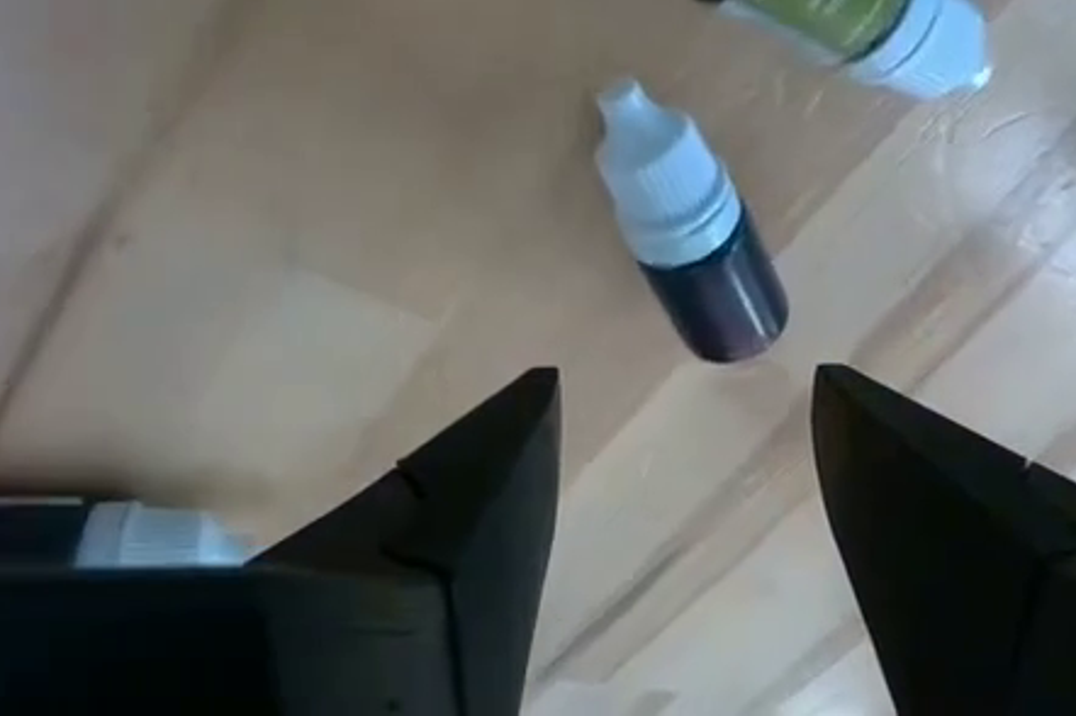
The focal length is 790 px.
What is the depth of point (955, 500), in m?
0.07
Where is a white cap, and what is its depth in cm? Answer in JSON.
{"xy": [663, 171], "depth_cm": 10.7}
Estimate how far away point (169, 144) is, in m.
0.10
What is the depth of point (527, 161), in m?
0.12
